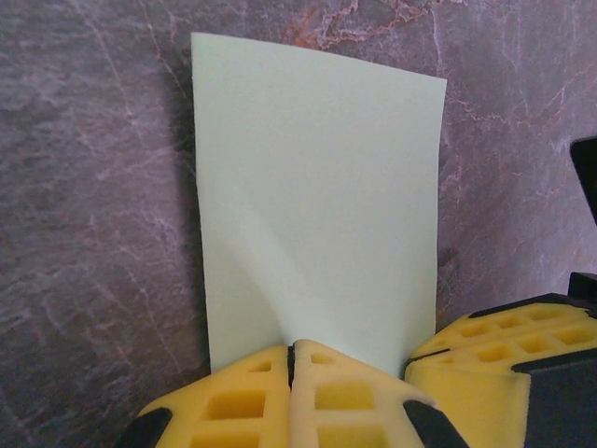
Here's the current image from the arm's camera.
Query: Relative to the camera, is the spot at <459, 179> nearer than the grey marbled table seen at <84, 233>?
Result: no
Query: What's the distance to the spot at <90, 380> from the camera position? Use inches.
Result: 2.6 inches.
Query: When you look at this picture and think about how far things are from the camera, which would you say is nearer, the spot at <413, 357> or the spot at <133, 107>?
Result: The spot at <133, 107> is closest.
